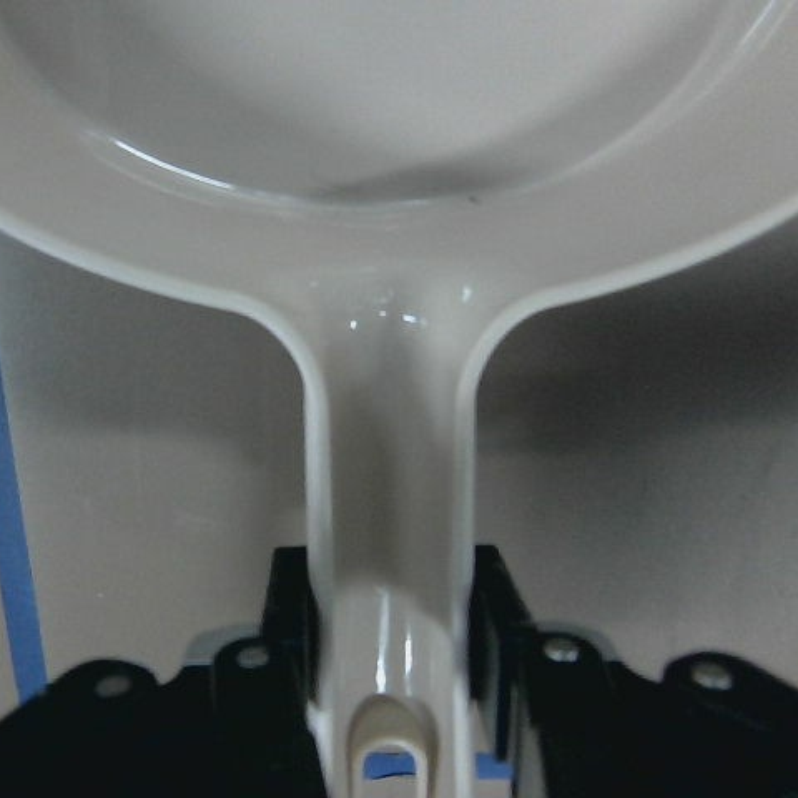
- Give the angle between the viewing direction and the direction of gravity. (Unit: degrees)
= 17
